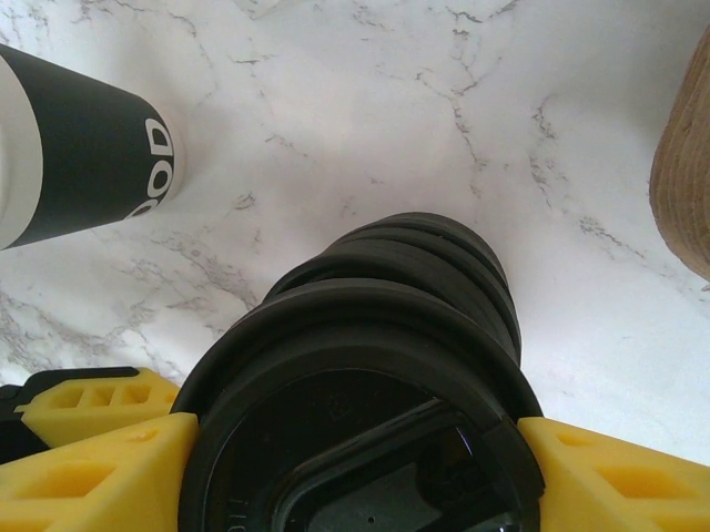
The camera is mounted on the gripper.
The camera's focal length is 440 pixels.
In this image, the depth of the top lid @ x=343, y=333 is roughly 86 millimeters.
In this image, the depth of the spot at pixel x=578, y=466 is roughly 68 millimeters.
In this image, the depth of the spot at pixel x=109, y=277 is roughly 273 millimeters.
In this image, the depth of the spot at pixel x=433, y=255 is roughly 144 millimeters.
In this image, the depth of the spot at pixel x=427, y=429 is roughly 81 millimeters.
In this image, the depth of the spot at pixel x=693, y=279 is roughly 185 millimeters.
